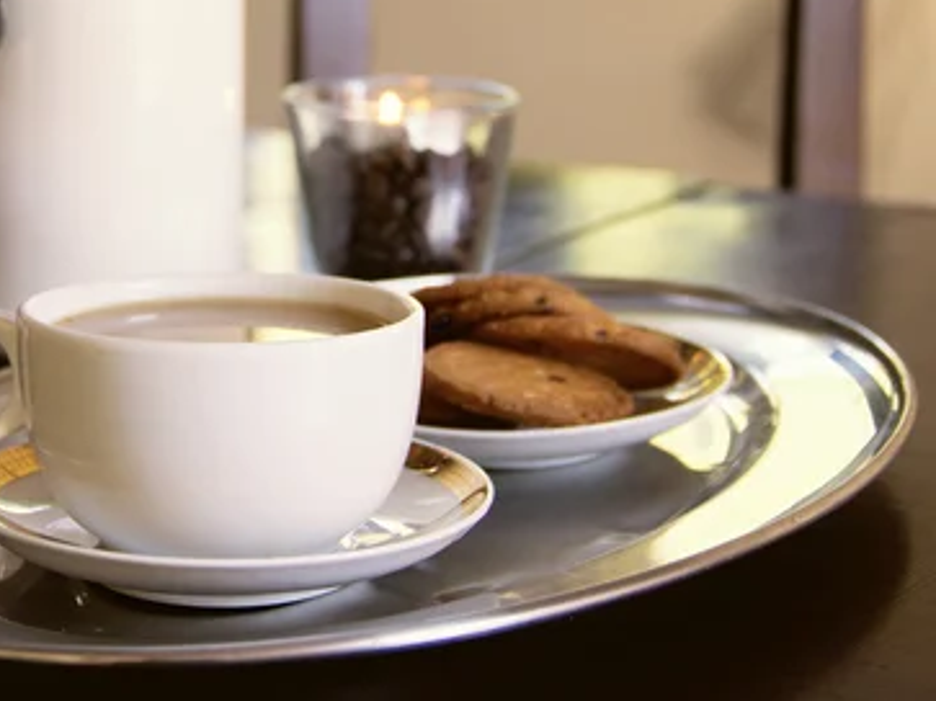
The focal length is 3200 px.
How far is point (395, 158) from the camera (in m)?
1.267
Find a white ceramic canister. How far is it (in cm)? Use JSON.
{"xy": [88, 21], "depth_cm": 113.1}
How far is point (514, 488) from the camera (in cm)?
95.7
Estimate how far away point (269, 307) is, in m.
0.921
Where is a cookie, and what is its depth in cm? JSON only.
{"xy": [522, 387], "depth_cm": 97.4}
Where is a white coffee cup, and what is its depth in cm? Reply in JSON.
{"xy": [199, 413], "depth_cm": 84.2}
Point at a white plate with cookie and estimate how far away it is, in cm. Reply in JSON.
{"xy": [550, 372], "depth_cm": 100.0}
